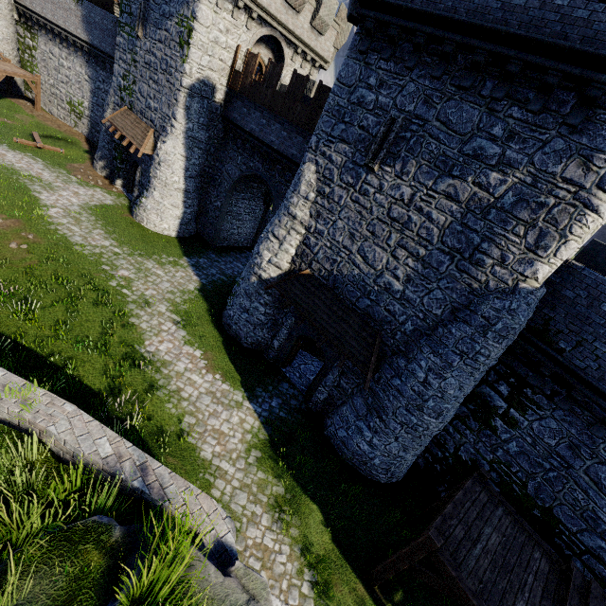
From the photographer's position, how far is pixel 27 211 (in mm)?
16953

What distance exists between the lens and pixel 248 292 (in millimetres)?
15109

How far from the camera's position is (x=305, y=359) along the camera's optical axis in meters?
17.0

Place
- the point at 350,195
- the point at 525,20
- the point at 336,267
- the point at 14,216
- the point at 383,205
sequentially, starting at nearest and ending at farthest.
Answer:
the point at 525,20 → the point at 383,205 → the point at 350,195 → the point at 336,267 → the point at 14,216

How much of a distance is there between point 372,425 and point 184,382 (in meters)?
7.75

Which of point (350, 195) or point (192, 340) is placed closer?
point (350, 195)

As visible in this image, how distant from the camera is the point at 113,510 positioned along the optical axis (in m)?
4.46

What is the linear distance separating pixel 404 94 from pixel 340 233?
5022mm

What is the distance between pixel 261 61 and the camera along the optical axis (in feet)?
65.8

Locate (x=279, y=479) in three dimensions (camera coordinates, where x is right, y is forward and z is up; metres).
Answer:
(-0.82, 10.72, -6.25)

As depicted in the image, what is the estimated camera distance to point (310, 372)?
53.4ft

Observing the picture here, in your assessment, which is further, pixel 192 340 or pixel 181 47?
pixel 181 47

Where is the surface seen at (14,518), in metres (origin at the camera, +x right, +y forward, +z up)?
(-3.49, 3.66, -2.60)

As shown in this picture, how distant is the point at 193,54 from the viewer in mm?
16656

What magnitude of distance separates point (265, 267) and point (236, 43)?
14.0m

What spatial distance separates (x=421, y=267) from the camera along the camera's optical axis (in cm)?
1047

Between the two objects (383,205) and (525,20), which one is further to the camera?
(383,205)

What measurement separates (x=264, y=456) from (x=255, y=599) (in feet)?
24.8

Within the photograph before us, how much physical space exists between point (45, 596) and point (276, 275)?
39.7ft

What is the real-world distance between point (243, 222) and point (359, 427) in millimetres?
17537

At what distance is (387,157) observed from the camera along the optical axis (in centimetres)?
1067

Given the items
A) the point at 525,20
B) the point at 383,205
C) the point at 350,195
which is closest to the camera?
the point at 525,20

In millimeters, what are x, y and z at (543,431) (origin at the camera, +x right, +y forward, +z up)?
(8115, 10203, -4320)
